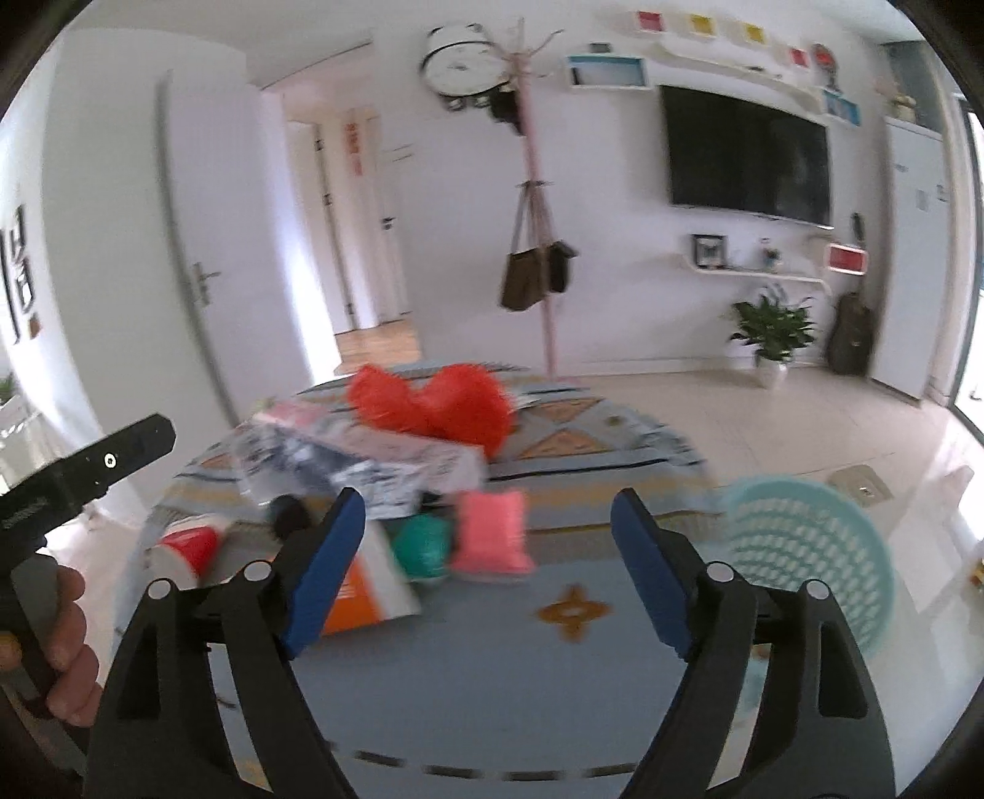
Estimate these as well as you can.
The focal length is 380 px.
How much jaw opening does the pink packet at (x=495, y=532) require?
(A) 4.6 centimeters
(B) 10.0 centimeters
A
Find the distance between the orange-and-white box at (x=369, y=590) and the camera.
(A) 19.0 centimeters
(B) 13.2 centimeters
A
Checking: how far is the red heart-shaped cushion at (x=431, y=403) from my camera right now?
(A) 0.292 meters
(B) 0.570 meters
A
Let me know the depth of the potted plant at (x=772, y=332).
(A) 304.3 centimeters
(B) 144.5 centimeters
B
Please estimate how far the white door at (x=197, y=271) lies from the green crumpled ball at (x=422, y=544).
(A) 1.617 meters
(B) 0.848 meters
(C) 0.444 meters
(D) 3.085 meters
A
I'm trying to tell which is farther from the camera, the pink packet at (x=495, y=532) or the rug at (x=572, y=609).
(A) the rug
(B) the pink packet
B
